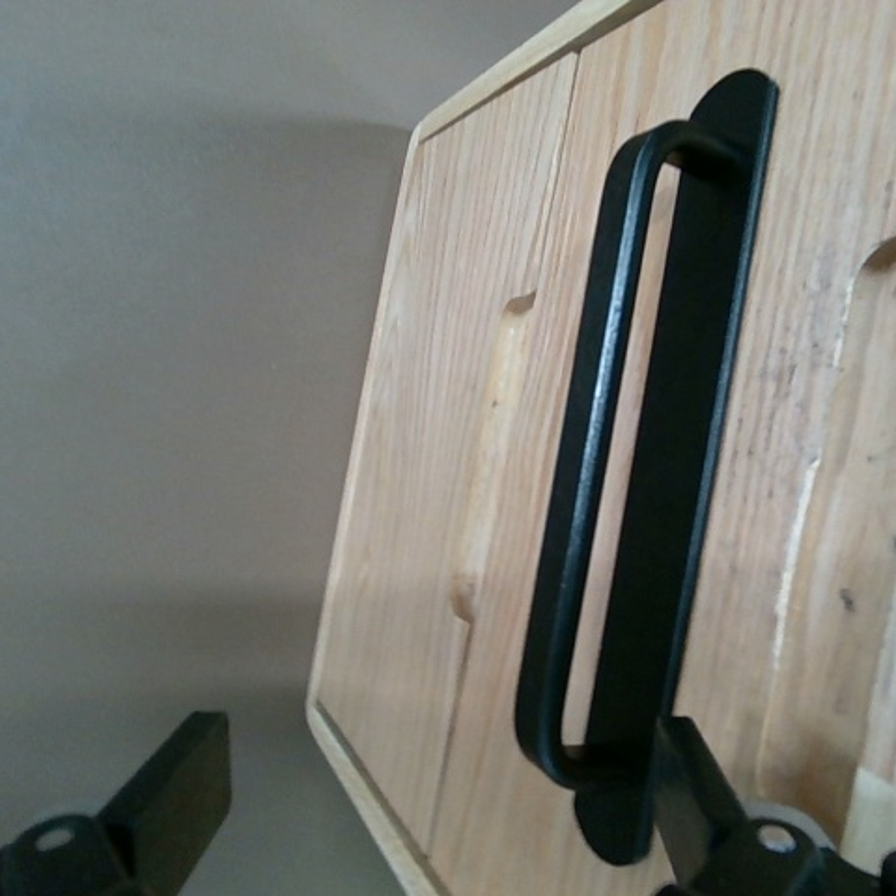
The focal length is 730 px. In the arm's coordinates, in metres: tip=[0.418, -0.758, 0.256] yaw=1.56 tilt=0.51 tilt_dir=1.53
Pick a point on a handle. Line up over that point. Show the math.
Handle: pixel (715, 148)
Where the gripper would land: (233, 487)
Error right in the picture ≈ 0.077 m
Error up in the picture ≈ 0.123 m
Picture right, in the arm's axes = (cos(yaw), sin(yaw)) = (cos(1.56), sin(1.56)) = (0.011, 1.000)
Picture up, in the arm's axes = (-sin(yaw), cos(yaw)) = (-1.000, 0.011)
Move = error right * picture right + error up * picture up = 0.077 * (0.011, 1.000) + 0.123 * (-1.000, 0.011) = (-0.122, 0.078) m
New position = tip + move = (0.418, -0.758) + (-0.122, 0.078) = (0.296, -0.680) m
Distance to move = sqrt((-0.122)^2 + 0.078^2) = 0.145 m
Lined up to begin with (within 0.02 m)? 0.145 >= 0.02, so no
